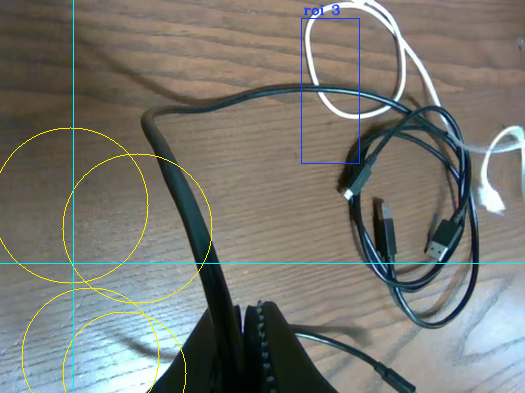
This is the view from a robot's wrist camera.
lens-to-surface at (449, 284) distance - 12.1 in
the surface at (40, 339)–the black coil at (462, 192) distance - 12.6 in
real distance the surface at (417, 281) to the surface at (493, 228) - 4.6 in
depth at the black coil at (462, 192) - 12.1 in
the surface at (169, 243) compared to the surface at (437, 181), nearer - the surface at (169, 243)
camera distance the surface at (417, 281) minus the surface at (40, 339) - 4.4 in
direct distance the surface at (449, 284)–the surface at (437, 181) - 3.5 in
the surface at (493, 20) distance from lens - 14.2 in
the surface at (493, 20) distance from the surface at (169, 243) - 15.0 in
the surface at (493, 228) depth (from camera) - 13.4 in
